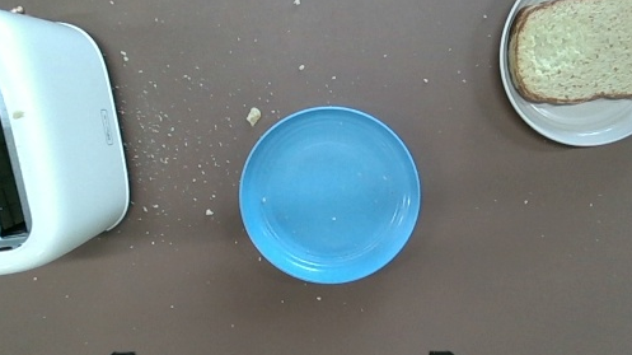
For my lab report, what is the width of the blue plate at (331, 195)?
19.8 cm

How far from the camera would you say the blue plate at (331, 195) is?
55.8 cm

